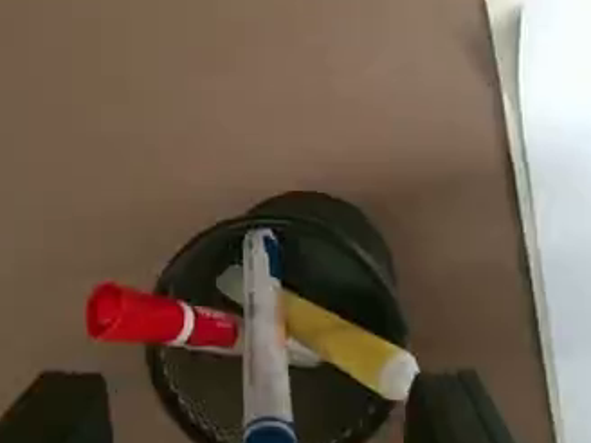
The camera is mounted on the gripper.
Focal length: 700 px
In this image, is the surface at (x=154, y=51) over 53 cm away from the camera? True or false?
False.
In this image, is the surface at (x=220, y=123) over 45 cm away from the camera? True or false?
False.
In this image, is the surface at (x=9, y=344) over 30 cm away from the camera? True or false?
True.
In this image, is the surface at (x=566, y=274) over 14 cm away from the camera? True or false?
True.
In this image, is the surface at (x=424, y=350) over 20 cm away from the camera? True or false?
True.
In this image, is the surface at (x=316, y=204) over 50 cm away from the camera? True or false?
False.
